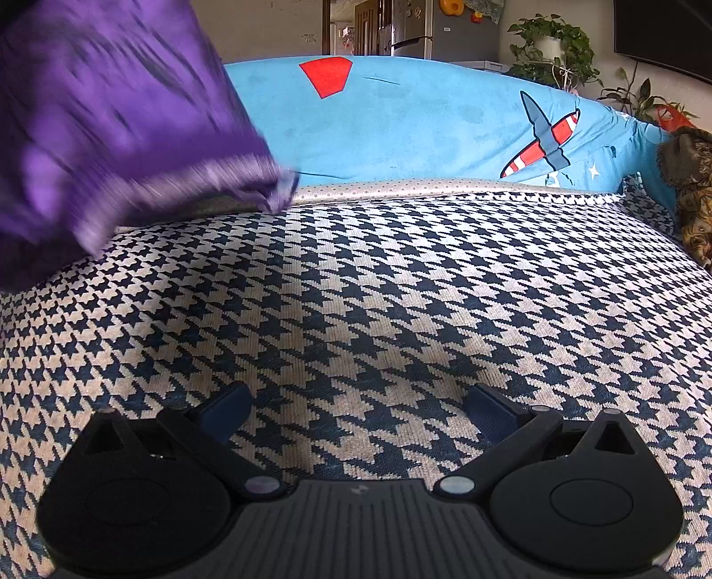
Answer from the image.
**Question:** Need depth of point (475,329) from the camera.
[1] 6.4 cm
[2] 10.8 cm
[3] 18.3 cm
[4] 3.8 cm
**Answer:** 3

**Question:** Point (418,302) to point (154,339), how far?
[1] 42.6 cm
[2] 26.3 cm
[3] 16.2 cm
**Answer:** 3

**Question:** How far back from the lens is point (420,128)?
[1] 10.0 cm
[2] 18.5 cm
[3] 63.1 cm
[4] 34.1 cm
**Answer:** 4

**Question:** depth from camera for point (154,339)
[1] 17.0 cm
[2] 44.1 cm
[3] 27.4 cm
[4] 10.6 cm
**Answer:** 1

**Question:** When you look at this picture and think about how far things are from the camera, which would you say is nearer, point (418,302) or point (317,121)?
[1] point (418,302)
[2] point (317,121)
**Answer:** 1

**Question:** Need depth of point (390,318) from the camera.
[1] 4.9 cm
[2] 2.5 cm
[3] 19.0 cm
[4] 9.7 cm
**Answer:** 3

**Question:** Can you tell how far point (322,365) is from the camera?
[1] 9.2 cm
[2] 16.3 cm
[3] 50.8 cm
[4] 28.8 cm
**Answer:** 2

